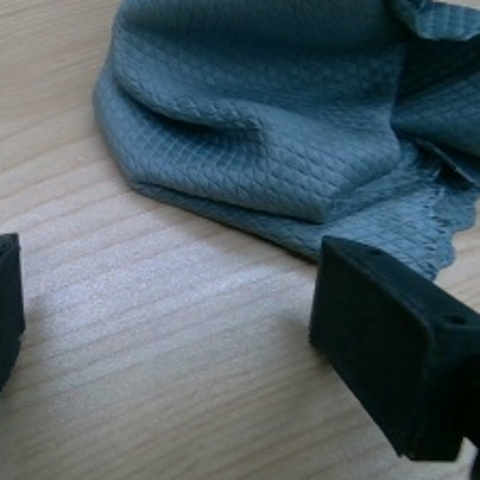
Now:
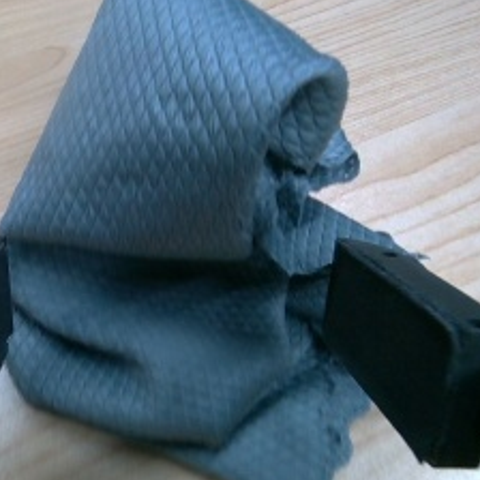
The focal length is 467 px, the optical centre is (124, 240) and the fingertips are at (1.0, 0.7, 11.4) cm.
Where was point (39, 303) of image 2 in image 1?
[152, 85]
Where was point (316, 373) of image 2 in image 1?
[418, 185]
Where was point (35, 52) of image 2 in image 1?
out of view
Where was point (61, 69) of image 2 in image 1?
out of view
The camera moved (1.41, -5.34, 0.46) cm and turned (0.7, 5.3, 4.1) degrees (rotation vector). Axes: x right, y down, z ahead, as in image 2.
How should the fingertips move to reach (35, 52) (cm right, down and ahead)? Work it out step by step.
Same point in image 1: out of view, so can't triangulate
Depth ≈ 19.0 cm
Right of the camera = (x − centre x) × depth ÷ focal length = (35 − 124) × 19.0 ÷ 467 = -3.6 cm
Down from the camera = (y − centre y) × depth ÷ focal length = (52 − 240) × 19.0 ÷ 467 = -7.6 cm
Offset = (right, down, depth) − fingertips = (-3.6, -7.6, 19.0) − (1.0, 0.7, 11.4) = (-4.6, -8.3, 7.6) cm
Would the fingertips close on that exact spot? no
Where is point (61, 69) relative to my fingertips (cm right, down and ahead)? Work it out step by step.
Same point in image 1: out of view, so can't triangulate
Depth ≈ 18.6 cm
Right of the camera = (x − centre x) × depth ÷ focal length = (61 − 124) × 18.6 ÷ 467 = -2.5 cm
Down from the camera = (y − centre y) × depth ÷ focal length = (69 − 240) × 18.6 ÷ 467 = -6.8 cm
Offset = (right, down, depth) − fingertips = (-2.5, -6.8, 18.6) − (1.0, 0.7, 11.4) = (-3.5, -7.5, 7.2) cm
Would the fingertips close on that exact spot? no
